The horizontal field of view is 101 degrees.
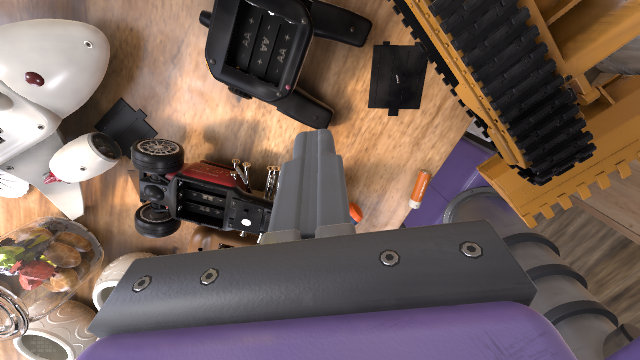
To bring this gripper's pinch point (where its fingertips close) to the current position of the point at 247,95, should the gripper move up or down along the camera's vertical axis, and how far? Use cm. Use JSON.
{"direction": "up", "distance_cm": 6.5}

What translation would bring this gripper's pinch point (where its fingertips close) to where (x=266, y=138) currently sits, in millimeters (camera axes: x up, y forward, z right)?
(33, 159, -61)

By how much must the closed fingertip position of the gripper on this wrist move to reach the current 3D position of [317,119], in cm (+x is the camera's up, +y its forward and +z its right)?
(4.6, 12.2, -0.1)

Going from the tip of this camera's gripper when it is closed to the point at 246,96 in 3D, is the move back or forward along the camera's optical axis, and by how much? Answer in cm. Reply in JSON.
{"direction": "forward", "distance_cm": 10.4}

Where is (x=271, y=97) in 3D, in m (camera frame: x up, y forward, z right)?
(0.075, 0.242, -0.044)

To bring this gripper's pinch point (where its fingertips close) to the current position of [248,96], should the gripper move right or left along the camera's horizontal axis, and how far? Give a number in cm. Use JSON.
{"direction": "left", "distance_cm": 6.8}

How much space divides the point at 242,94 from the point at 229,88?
14mm

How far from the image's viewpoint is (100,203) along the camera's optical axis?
14.27 inches

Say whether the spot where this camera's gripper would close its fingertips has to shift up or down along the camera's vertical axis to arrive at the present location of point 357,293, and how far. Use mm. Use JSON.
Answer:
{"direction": "down", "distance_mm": 40}

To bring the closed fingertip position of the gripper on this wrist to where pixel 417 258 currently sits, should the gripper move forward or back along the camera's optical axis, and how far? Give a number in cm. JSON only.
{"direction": "back", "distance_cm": 9.4}

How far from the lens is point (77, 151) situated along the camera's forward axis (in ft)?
0.877

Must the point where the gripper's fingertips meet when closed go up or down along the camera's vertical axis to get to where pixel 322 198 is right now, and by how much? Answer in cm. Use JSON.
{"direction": "down", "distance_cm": 2.3}

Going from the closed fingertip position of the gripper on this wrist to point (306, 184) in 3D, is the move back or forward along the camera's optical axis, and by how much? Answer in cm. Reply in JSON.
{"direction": "back", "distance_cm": 4.7}

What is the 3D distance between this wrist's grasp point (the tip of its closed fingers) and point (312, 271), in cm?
9.9

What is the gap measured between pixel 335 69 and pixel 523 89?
0.178 metres

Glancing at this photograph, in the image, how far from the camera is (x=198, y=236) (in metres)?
0.331

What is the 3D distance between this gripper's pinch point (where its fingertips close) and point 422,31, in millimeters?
111

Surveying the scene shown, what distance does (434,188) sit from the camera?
846 millimetres

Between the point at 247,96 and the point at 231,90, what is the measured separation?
0.60 inches

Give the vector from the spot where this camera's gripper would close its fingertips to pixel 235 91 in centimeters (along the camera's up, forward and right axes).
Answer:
(6.8, 9.9, -7.8)
